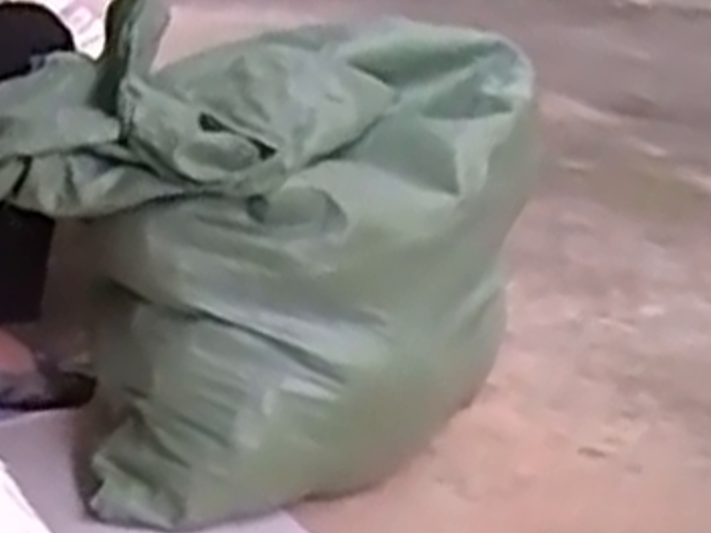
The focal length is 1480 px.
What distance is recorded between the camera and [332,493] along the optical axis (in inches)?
62.36

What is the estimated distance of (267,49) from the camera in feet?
5.23

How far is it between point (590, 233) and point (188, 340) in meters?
1.39

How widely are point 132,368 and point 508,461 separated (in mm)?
477

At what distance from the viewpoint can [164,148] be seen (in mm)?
1345

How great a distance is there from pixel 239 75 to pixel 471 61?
1.090 ft

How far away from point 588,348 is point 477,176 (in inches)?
28.09

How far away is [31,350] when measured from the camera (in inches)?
69.19

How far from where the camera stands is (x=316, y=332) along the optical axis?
1436 mm

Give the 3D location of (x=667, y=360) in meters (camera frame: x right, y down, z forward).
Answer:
(0.452, 0.136, 2.154)

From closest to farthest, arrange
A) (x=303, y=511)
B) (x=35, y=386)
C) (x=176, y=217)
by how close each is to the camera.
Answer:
(x=176, y=217) < (x=303, y=511) < (x=35, y=386)

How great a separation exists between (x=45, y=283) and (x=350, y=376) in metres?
0.48

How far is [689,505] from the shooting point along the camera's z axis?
5.556ft

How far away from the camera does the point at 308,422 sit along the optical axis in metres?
1.47

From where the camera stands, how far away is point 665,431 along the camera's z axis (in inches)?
76.27

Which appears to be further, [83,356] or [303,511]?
[83,356]

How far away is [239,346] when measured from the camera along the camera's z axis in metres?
1.44

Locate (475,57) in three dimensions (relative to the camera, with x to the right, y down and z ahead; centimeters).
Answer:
(13.8, -24.0, 171.8)

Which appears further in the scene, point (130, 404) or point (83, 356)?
point (83, 356)

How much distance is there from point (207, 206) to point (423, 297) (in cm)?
24.3

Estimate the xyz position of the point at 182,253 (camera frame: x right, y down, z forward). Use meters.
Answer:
(-0.163, -0.012, 1.396)

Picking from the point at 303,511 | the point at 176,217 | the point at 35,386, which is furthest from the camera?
the point at 35,386
